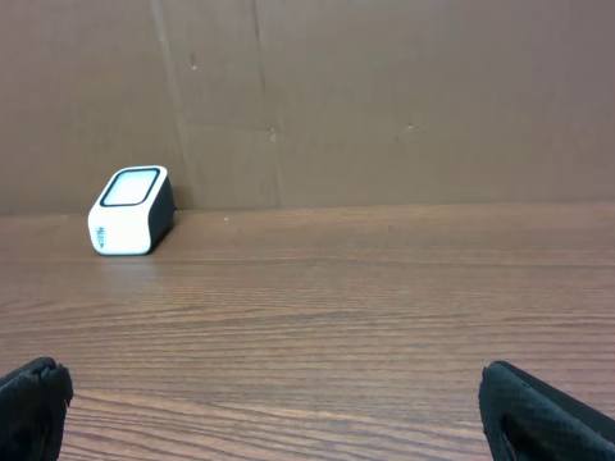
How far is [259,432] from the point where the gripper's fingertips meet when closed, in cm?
22.8

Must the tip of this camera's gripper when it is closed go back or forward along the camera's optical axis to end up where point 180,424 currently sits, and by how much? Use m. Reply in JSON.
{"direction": "forward", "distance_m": 0.208}

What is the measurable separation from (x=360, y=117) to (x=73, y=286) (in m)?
0.434

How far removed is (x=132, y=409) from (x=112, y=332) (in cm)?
11.5

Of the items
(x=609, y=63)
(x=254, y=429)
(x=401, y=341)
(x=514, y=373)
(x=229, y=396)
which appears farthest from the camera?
(x=609, y=63)

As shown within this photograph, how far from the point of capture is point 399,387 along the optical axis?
0.320 meters

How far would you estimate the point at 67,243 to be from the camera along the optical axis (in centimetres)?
60.8

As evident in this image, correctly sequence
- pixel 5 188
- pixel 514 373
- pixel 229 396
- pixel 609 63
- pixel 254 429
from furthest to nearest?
pixel 5 188 > pixel 609 63 > pixel 229 396 > pixel 254 429 > pixel 514 373

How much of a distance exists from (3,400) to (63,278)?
20.32 inches

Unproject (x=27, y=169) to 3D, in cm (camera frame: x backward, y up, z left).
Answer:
(-71.1, 11.0, 50.3)

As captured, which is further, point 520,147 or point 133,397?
point 520,147

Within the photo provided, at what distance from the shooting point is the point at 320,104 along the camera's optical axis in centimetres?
57.8

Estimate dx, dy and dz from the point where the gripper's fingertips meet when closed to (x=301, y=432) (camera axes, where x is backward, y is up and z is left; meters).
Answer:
(-0.196, -0.107, -0.002)

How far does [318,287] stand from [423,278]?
0.365 ft

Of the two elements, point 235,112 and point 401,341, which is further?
point 235,112

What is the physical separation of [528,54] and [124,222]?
54.5 cm

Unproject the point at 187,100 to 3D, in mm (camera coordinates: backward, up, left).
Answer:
(-604, 193, 178)

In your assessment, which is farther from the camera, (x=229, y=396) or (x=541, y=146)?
(x=541, y=146)

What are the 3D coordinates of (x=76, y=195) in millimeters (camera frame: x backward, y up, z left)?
(-717, 63, 414)

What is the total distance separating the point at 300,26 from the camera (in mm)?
536

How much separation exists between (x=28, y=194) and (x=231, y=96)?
1.474 ft

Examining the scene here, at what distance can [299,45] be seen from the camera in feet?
1.795

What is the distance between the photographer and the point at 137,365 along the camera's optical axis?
362 millimetres

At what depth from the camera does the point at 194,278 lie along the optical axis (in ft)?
1.600

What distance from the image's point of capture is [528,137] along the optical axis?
55.7cm

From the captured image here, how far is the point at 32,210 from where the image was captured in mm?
751

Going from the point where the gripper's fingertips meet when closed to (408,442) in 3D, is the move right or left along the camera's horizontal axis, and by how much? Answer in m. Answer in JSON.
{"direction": "right", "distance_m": 0.072}
